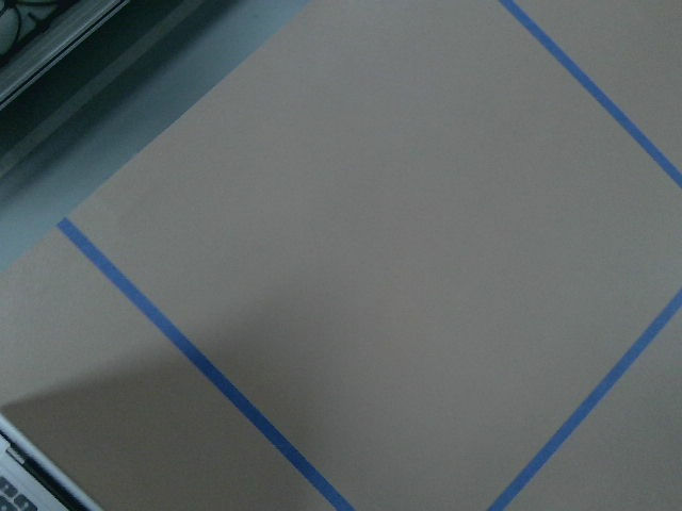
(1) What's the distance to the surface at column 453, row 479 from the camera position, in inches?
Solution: 15.4 inches
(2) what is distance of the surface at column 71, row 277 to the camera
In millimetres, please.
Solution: 370 millimetres
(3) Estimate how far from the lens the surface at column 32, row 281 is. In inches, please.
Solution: 14.5 inches
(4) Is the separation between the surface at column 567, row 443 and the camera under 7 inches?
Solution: No
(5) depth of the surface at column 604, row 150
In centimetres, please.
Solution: 42.3 centimetres
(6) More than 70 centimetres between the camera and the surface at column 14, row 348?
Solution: No
